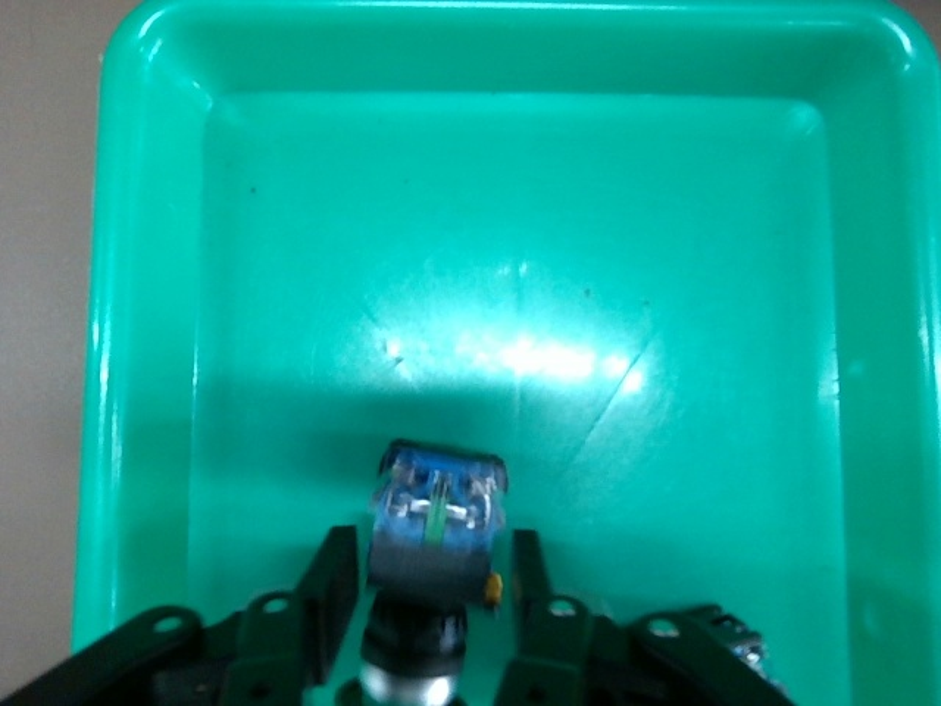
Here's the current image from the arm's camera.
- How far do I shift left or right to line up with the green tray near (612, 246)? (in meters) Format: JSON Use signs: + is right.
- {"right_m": 0.058}
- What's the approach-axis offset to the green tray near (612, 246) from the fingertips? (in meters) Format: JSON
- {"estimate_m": 0.038}
